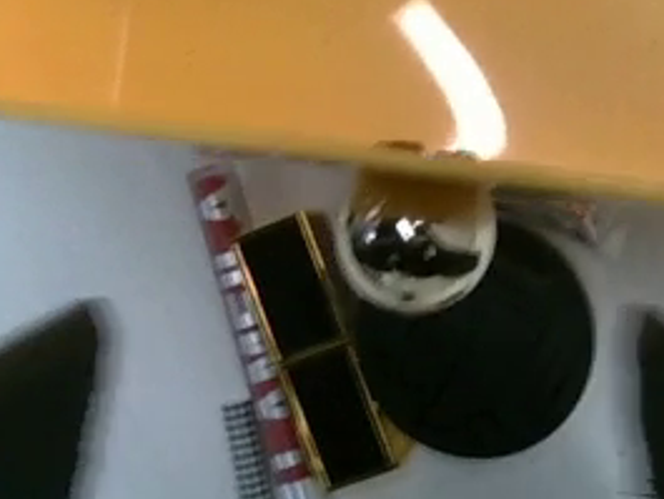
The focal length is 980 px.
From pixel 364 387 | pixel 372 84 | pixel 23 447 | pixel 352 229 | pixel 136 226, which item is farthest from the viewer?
pixel 136 226

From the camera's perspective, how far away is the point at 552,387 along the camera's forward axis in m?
0.244

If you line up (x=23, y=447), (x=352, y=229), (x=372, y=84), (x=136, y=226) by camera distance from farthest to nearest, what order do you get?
(x=136, y=226)
(x=372, y=84)
(x=352, y=229)
(x=23, y=447)

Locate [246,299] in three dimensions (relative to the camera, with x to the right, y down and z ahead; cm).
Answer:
(-2.4, 1.4, 28.0)

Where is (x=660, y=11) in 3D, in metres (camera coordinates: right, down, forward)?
(0.056, -0.041, 0.163)

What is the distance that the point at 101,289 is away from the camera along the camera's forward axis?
308 millimetres

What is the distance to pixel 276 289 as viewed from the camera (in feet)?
0.889

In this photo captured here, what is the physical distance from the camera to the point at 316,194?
0.287 metres

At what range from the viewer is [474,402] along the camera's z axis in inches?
9.86

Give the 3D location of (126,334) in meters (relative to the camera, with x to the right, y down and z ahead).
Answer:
(-0.062, 0.026, 0.306)

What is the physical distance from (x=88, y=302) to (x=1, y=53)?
128 millimetres

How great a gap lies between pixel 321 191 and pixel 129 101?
0.105 metres

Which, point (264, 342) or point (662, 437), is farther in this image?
point (264, 342)

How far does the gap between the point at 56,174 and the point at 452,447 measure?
0.149 m

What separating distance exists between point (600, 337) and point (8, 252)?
183 millimetres

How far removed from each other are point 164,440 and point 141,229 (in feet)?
0.211

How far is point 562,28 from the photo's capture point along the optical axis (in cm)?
16.8

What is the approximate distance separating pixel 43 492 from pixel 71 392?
13 millimetres

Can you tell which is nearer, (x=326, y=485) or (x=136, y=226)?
(x=326, y=485)

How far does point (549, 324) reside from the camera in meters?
0.244

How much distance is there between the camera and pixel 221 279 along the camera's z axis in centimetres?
28.5

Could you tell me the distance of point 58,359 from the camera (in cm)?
12.4
